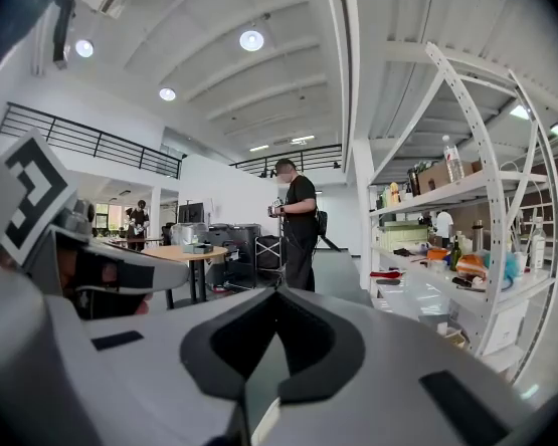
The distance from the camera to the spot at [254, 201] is 3.56 m.
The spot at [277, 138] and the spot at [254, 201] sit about 4.68 m from each other.
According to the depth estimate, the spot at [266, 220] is 3.43 m from the camera.
